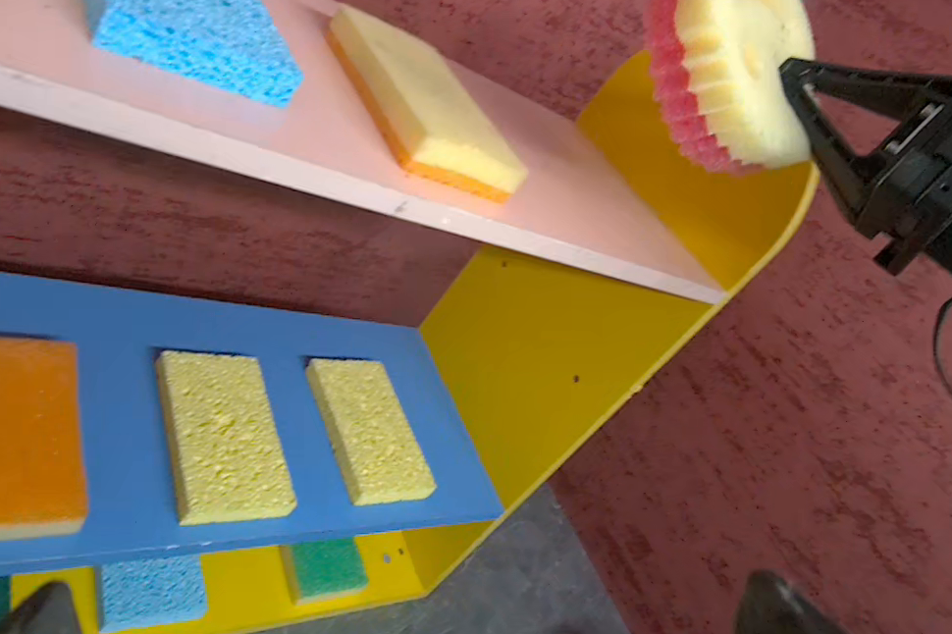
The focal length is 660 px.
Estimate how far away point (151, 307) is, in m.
0.52
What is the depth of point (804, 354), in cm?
74.1
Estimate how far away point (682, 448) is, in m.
0.83
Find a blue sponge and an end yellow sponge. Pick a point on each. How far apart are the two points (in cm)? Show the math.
Blue sponge: at (150, 592), depth ≈ 48.8 cm
End yellow sponge: at (372, 437), depth ≈ 53.3 cm
Gap across the image ≈ 18.6 cm
Depth gap = 53.3 - 48.8 = 4.5 cm
Distance = √(gap across the image² + depth gap²) = √(18.6² + 4.5²) = 19.1 cm
